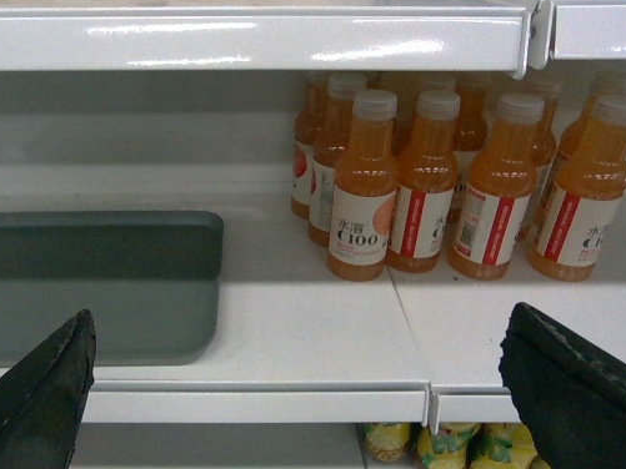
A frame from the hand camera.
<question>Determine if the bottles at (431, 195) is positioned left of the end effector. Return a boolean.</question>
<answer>false</answer>
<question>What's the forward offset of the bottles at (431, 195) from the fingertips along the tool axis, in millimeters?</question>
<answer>370</answer>
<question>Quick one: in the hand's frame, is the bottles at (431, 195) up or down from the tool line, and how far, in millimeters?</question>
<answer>down: 170</answer>
